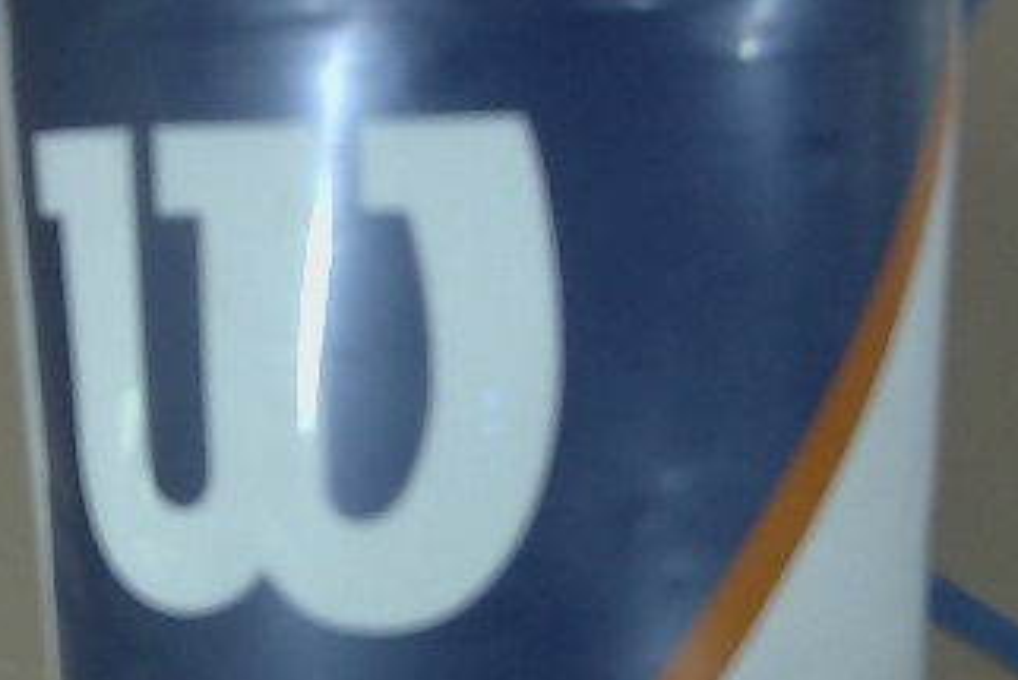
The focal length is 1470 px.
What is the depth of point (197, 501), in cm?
9.4
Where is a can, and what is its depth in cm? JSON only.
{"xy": [475, 33], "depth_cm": 8.3}
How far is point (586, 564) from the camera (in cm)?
9.0
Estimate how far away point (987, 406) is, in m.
0.305
